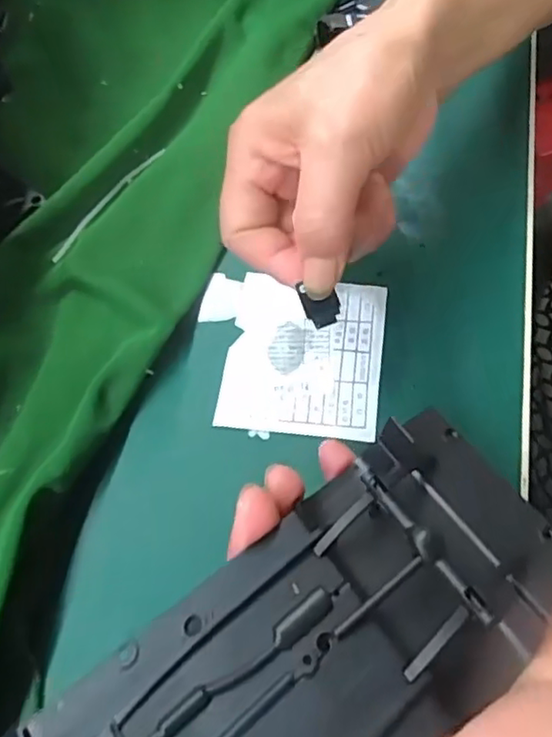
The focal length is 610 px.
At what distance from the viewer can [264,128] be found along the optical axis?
0.698 ft

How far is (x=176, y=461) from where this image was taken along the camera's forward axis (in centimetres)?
27.1

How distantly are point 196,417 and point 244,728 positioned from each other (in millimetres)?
116

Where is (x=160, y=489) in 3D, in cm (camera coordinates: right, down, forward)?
(-4.4, 4.0, 26.8)

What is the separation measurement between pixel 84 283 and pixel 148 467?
86 mm

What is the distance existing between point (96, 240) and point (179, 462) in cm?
10.9

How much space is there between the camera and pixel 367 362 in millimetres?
275

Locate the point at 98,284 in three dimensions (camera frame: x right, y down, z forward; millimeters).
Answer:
(-80, -43, 286)

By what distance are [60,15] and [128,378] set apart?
0.845ft

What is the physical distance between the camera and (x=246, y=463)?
0.882ft

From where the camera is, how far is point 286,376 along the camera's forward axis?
0.28 m

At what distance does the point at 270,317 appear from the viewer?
0.29 metres

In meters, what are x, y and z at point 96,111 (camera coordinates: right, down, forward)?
(-0.103, -0.149, 0.333)

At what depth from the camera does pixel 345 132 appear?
196 mm

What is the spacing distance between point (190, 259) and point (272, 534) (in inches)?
5.28

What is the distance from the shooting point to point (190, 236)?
0.958 ft

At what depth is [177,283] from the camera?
11.25 inches

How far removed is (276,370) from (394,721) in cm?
13.2
